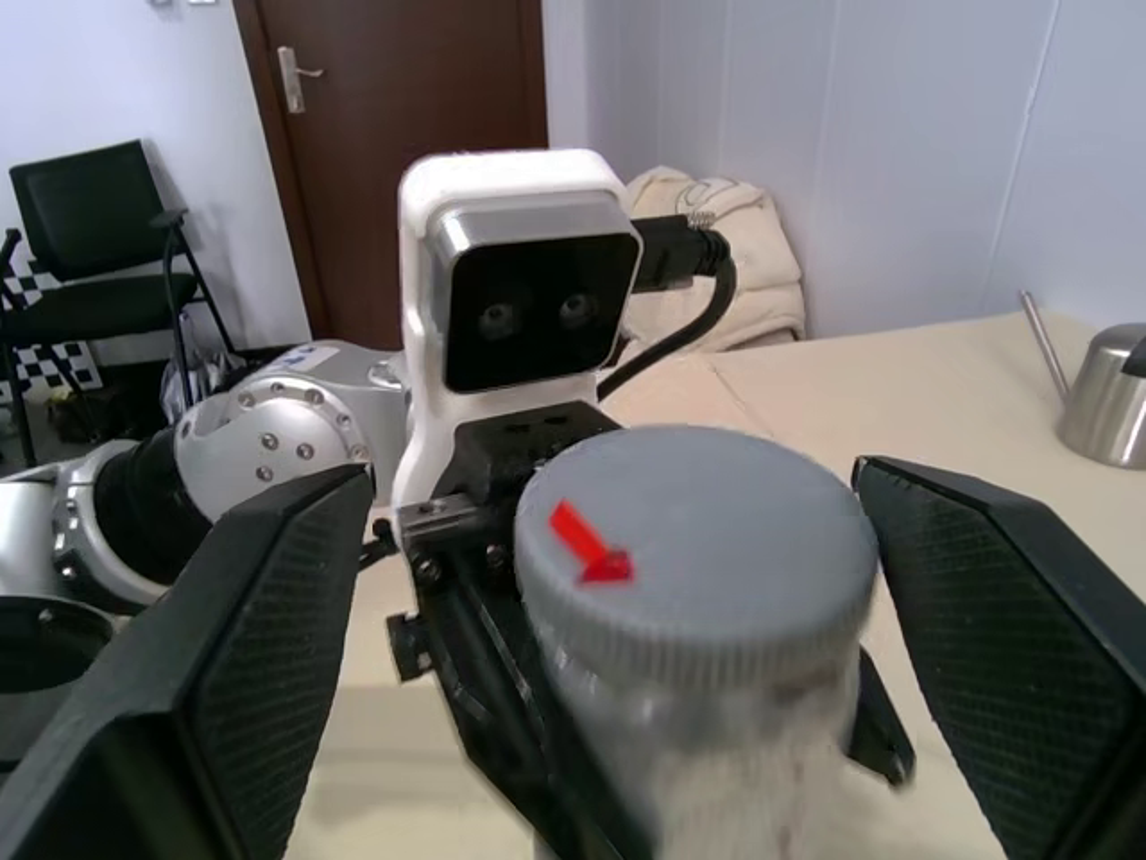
[request] Give your best guess for how wide the grey lid at x=749, y=545 is. In centimeters, please.
[reply] 4.5cm.
